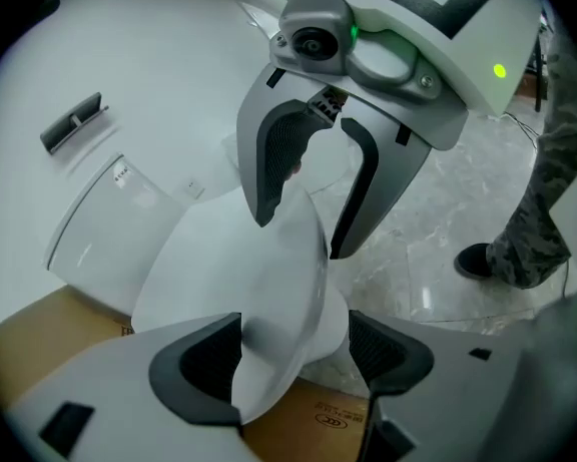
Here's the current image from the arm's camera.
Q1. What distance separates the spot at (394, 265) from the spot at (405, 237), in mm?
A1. Roughly 113 mm in a straight line.

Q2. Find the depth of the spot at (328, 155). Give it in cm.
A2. The depth is 69.9 cm.

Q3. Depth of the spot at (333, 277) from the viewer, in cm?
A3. I'd say 53.4 cm.

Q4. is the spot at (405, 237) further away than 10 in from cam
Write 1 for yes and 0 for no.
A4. 1

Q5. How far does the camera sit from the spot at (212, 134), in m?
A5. 0.776 m.

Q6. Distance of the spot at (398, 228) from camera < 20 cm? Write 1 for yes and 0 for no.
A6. 0

